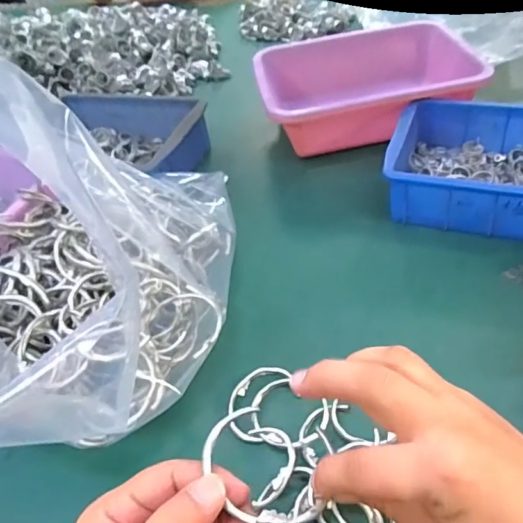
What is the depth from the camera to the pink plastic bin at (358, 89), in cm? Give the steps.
Opposite edges: (265, 111), (492, 65)
Real size across the view ≈ 33.5 cm
Apparent size = √((492 - 265)² + (111 - 65)²) = 232 px
Focal length ≈ 470 px
Depth = focal length × real size / apparent size = 470 × 33.5 / 232 = 67.9 cm
